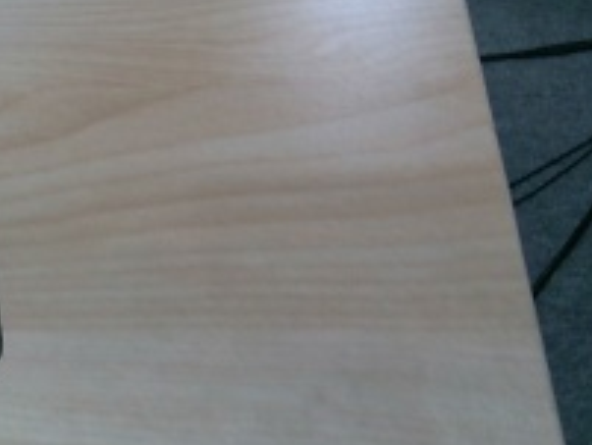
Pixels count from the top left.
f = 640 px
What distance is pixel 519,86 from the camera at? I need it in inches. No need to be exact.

Approximately 41 in.

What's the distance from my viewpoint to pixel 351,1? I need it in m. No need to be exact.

Estimated at 0.23 m.

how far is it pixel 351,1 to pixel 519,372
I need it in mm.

approx 140 mm

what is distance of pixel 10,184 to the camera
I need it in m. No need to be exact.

Close to 0.18 m.

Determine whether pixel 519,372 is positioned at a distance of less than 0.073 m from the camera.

No

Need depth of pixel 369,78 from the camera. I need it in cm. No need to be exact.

The depth is 20 cm.

